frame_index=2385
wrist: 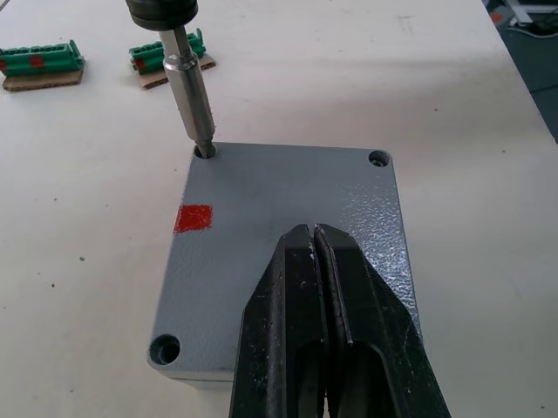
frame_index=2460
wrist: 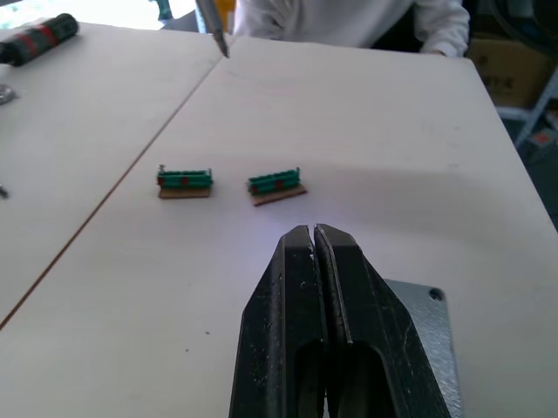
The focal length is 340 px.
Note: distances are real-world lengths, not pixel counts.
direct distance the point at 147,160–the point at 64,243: 11.3 cm
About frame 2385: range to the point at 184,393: 12.8 cm
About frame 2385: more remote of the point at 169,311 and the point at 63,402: the point at 63,402
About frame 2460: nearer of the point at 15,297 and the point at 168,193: the point at 15,297
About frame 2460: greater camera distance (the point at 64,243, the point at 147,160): the point at 147,160
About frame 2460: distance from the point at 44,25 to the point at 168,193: 41.5 cm
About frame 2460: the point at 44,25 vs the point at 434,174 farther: the point at 44,25
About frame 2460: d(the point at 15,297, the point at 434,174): 36.2 cm
